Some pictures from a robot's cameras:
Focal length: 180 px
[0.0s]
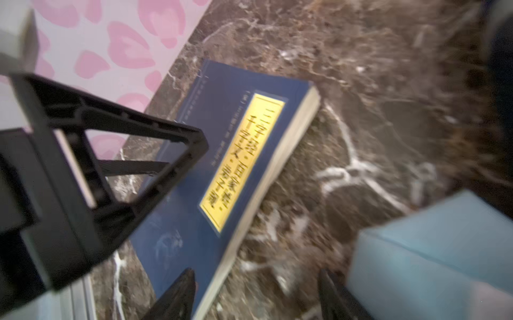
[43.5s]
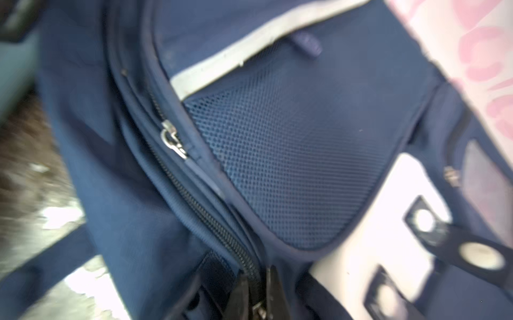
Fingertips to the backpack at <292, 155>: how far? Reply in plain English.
Estimated at 0.06 m.
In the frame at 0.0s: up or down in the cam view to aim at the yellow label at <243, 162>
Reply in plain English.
Shift up, then it points at the yellow label at <243, 162>.
